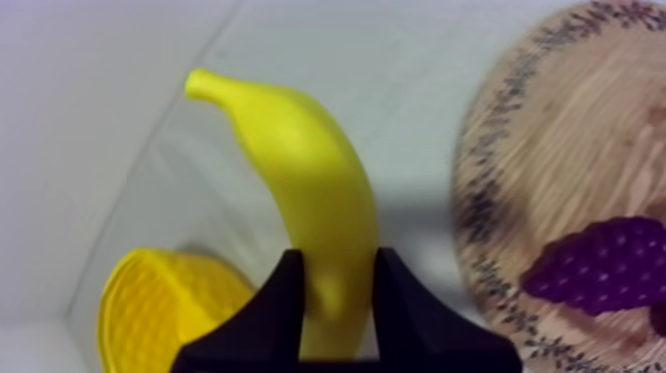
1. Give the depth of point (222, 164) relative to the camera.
40.1 cm
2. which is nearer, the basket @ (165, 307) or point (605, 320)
point (605, 320)
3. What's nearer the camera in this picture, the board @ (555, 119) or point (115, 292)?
the board @ (555, 119)
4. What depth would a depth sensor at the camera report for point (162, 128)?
45.4 cm
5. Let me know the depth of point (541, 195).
26.5 cm
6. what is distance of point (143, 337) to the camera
36.6 cm
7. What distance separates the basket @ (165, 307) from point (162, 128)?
22.3 cm
